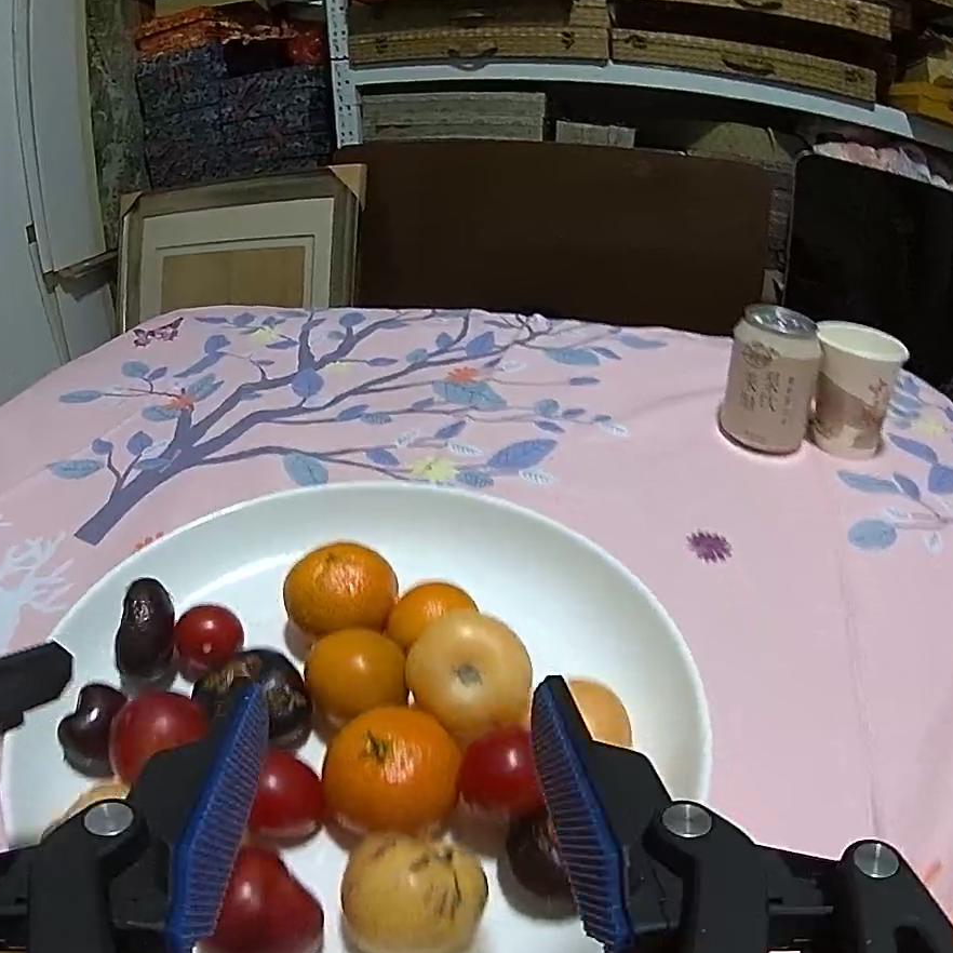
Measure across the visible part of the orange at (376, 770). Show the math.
Real size ≈ 4.2 cm
Edge pixels: (323, 770), (459, 770)
Apparent size = 459 - 323 = 136 px
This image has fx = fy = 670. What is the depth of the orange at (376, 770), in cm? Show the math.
Depth = focal length * real size / apparent size = 670 * 4.2 / 136 = 20.7 cm
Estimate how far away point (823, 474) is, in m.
0.386
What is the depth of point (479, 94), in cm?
114.4
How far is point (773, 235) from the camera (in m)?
1.052
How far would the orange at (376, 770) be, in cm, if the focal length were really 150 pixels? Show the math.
Depth = focal length * real size / apparent size = 150 * 4.2 / 136 = 4.6 cm
